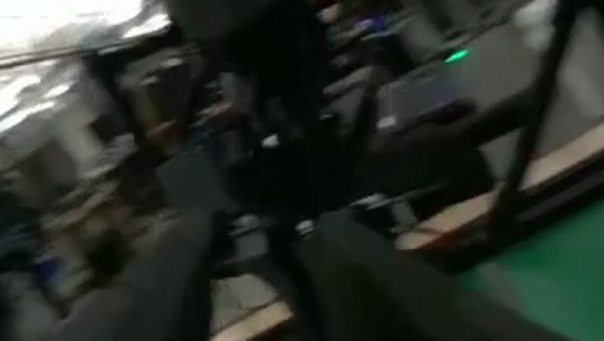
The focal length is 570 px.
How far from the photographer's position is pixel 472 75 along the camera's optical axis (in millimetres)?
1190

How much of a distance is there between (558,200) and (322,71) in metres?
0.51

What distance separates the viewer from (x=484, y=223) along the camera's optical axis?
0.75 meters

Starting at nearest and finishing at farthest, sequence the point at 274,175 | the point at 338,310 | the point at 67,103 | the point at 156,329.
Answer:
the point at 156,329
the point at 338,310
the point at 274,175
the point at 67,103

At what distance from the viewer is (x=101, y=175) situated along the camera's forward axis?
4.84m

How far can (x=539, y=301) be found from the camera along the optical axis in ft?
1.99

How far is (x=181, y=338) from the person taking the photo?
0.07 metres

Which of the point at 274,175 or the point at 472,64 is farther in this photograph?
the point at 472,64

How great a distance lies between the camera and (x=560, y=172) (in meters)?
0.78

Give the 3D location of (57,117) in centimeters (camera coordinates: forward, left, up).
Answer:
(475.5, 214.2, 46.0)

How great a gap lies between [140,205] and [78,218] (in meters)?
0.56

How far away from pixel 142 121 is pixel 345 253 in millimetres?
1186

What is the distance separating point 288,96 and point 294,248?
0.08m

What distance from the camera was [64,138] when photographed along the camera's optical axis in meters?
4.76

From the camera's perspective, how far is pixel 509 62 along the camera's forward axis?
3.756 ft

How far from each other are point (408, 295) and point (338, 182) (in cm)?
22.2

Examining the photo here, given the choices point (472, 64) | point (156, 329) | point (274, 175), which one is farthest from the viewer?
point (472, 64)

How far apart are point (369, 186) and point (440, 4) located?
3.84 meters

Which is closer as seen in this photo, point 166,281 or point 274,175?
point 166,281

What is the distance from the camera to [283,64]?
0.30m

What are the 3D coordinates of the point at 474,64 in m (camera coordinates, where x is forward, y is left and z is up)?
(1.268, -0.360, 0.227)

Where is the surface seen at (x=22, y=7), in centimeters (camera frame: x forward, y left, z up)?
(431.1, 227.3, 132.2)

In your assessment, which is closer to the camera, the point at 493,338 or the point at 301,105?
the point at 493,338
